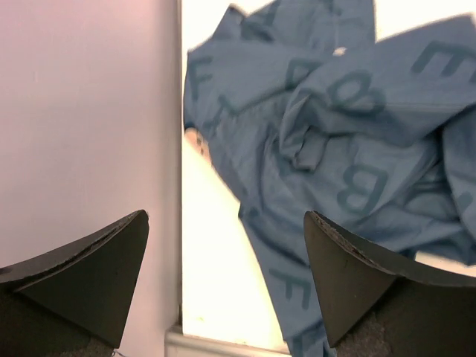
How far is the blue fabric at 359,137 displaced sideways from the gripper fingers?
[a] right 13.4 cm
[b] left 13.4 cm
a
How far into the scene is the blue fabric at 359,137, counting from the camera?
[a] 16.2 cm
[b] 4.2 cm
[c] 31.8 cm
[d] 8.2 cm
c
